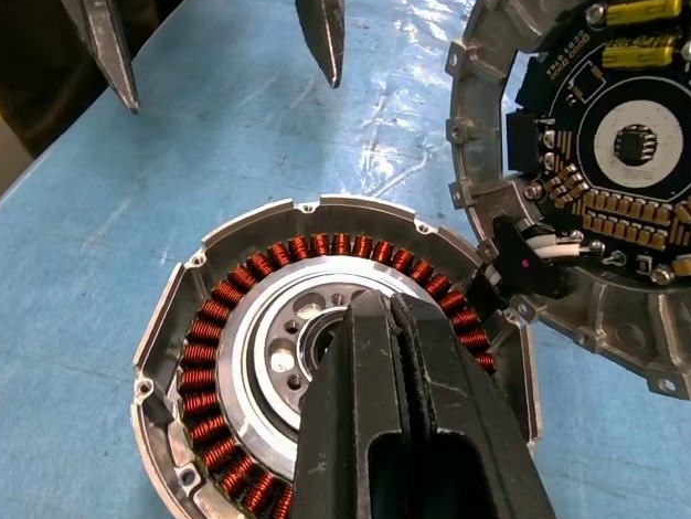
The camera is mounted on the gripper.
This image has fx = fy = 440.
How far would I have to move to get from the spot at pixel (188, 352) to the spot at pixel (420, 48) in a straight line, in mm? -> About 228mm.
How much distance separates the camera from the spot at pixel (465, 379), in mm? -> Estimated at 67mm.
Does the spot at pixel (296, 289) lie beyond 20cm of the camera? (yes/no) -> No.
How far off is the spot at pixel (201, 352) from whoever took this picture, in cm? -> I'd say 10.6cm.
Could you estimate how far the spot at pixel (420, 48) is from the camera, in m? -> The depth is 0.259m.
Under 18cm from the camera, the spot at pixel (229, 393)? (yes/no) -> Yes.
